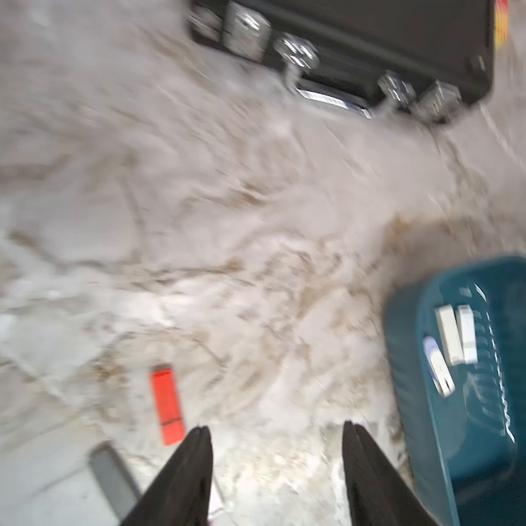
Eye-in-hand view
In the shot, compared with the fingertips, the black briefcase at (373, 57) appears higher.
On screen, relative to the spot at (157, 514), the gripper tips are higher.
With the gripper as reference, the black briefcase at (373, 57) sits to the right.
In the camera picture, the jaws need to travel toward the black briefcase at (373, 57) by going up.
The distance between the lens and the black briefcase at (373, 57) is 258 millimeters.
